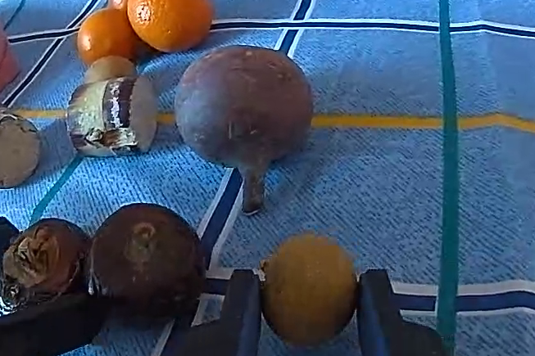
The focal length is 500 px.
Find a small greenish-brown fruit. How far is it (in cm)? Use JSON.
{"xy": [309, 290], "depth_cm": 11.3}
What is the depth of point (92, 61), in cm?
24.6
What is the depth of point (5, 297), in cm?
13.9
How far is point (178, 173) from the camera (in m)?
0.194
